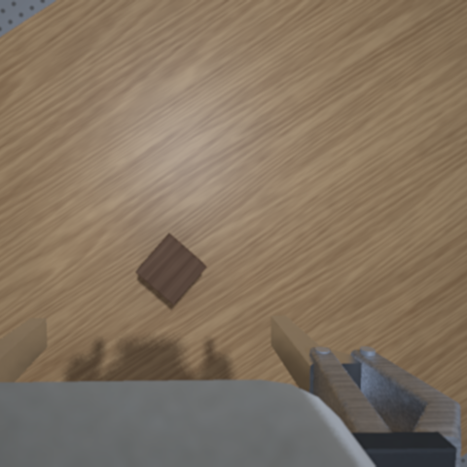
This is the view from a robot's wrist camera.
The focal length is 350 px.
claw alignment to the spot at pixel (138, 59) ... 4 centimeters to the left; 23 centimeters up
the spot at pixel (341, 317) horizontal offset from tool tip ... 21 centimeters to the right
fingertips → the block ... 22 centimeters
